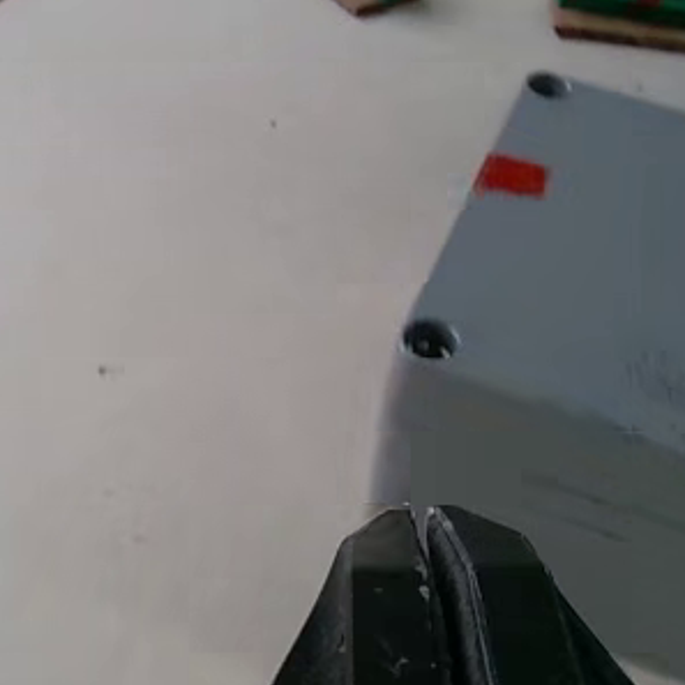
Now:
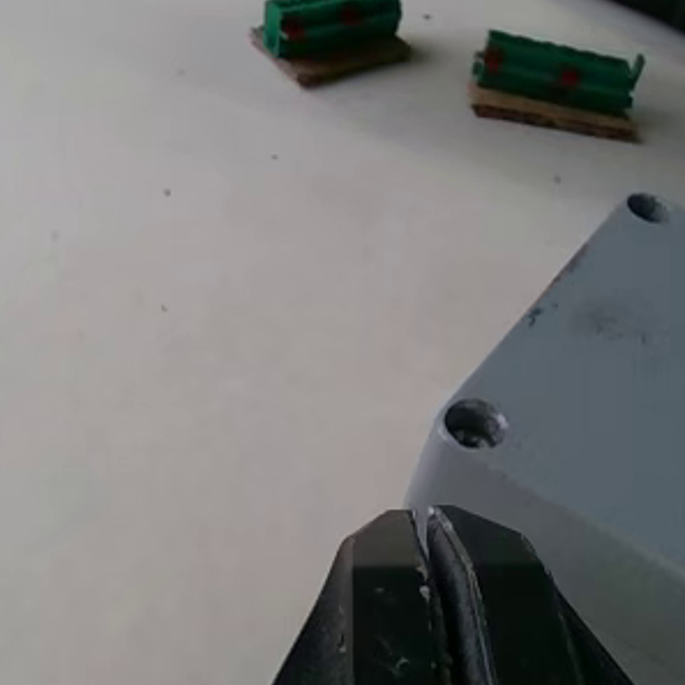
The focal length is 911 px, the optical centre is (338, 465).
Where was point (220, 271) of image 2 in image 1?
[326, 200]
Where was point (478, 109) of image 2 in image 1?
[560, 31]
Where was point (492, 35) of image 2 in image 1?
out of view
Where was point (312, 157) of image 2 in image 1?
[403, 88]
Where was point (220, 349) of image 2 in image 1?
[332, 272]
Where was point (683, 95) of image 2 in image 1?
out of view
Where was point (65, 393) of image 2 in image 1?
[199, 316]
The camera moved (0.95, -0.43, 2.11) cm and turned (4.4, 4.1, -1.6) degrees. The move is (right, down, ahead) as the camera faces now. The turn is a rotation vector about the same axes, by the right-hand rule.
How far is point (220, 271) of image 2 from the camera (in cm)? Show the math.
Same point in image 1: (326, 200)
Lens distortion: small
With the camera's turn undone = (326, 200) rotated by (-4.4, -4.1, 1.6) degrees = (268, 273)
Parallax in x = 268 - 220 = 48 px
Pixels from centre = 268 - 338 = -70 px
Depth = (focal length * move right - pixels from centre * move ahead) / parallax = (911 * 0.95 - (-70) * 2.11) / 48 = (865.45 - (-147.7)) / 48 = 1013.15 / 48 = 21.1 cm
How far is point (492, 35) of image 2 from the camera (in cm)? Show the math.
Same point in image 1: out of view, so can't triangulate
Depth: about 26.1 cm
